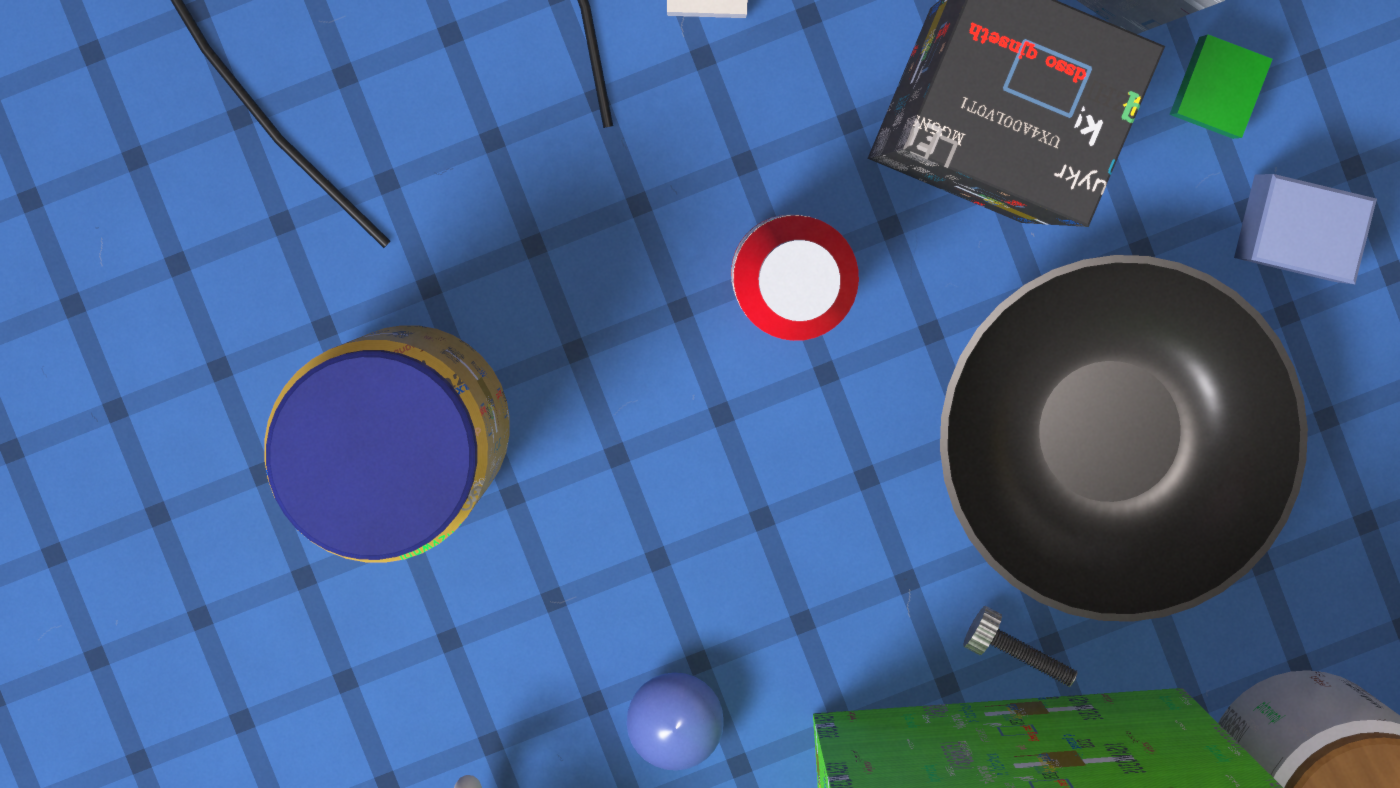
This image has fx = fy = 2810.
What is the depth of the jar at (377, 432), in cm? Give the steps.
True size: about 7.9 cm
Opposite edges: (302, 368), (469, 511)
Size in pixels = sqrt((469 - 302)^2 + (511 - 368)^2) = 220 px
Distance from the camera = focal length * true size / size in pixels = 2810 * 7.9 / 220 = 100.9 cm
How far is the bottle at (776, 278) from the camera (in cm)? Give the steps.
True size: about 4.8 cm
Opposite edges: (731, 278), (858, 278)
Size in pixels = 858 - 731 = 127 px
Distance from the camera = focal length * true size / size in pixels = 2810 * 4.8 / 127 = 106.2 cm
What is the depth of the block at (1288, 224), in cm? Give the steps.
True size: about 4.9 cm
Opposite edges: (1245, 214), (1365, 242)
Size in pixels = sqrt((1365 - 1245)^2 + (242 - 214)^2) = 123 px
Distance from the camera = focal length * true size / size in pixels = 2810 * 4.9 / 123 = 111.9 cm
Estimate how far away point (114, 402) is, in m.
1.16
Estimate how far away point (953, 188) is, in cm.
110.0
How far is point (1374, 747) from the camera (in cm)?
103.4
